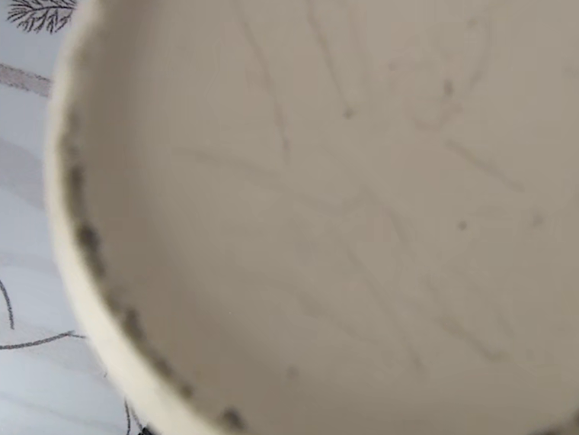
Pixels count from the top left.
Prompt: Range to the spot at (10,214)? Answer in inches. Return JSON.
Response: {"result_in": 27.1}

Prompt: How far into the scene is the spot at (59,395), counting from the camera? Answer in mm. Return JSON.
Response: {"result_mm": 679}

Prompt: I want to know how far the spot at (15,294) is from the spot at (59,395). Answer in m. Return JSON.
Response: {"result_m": 0.128}

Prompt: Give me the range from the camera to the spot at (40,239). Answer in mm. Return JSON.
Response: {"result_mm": 692}

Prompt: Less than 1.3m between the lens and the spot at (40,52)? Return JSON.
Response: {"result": true}

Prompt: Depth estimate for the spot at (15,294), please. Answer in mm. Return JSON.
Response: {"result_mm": 681}

